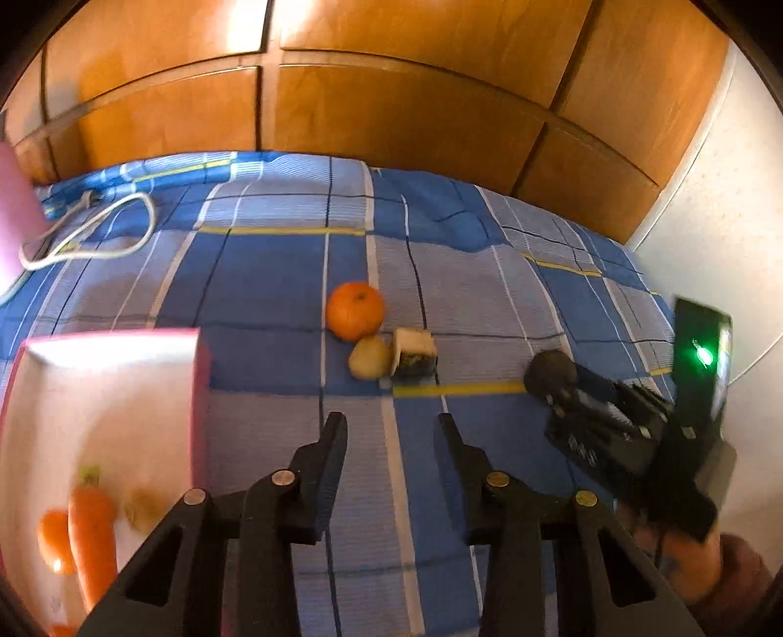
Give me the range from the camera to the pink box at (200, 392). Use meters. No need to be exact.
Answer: 0.14 m
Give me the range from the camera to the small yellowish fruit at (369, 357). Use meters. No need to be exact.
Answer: 0.18 m
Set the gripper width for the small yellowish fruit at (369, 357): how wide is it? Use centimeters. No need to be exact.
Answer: 3 cm
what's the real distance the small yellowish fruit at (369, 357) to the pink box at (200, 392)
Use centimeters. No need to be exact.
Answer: 10 cm
